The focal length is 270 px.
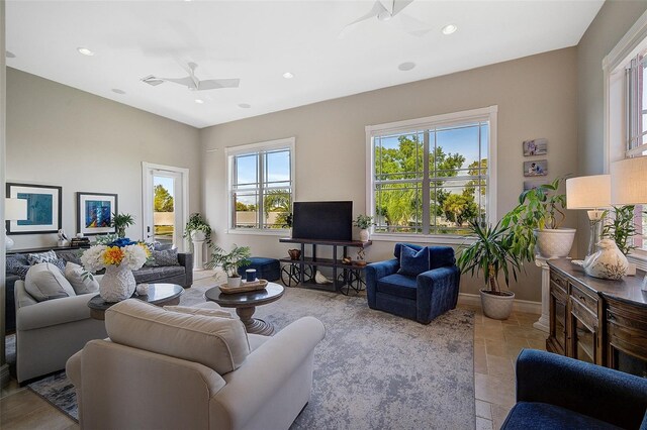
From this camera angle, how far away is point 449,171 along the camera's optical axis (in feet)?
13.4

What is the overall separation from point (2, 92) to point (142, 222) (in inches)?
140

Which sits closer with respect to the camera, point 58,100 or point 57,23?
point 57,23

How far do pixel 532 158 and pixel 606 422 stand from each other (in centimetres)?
328

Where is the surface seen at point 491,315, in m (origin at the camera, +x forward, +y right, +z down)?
(3.29, 2.02, 1.21)

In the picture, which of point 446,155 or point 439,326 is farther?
point 446,155

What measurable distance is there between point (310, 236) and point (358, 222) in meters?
0.91

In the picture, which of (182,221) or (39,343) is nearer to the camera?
(39,343)

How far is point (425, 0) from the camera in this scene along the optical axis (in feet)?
8.43

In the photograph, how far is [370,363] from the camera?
235cm

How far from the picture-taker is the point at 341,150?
189 inches

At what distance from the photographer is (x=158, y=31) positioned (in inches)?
118

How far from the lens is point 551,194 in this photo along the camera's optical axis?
3432mm

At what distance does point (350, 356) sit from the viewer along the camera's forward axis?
2465 mm

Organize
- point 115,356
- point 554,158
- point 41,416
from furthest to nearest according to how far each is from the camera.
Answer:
point 554,158 → point 41,416 → point 115,356

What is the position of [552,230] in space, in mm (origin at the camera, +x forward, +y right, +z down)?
(2807, 2348, 161)

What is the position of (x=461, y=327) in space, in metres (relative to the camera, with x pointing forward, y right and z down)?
(3.06, 1.54, 1.26)

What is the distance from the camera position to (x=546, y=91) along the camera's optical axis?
135 inches

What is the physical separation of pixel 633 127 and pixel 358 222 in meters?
3.12

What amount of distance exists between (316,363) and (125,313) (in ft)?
5.22

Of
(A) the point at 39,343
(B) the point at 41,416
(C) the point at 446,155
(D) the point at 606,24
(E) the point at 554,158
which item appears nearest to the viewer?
(B) the point at 41,416

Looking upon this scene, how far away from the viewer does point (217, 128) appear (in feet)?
20.6

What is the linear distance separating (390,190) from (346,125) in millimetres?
1376
